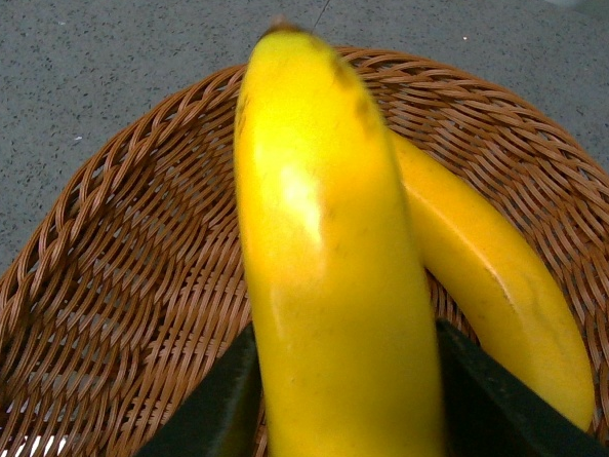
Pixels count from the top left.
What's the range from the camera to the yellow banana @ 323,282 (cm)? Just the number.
7.1
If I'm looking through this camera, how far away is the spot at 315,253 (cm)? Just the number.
7.2
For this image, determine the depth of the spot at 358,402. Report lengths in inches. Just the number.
2.8
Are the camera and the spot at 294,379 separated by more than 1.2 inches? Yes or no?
yes
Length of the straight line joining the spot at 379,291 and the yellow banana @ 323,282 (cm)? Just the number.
1.0
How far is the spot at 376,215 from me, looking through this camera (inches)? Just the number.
2.9
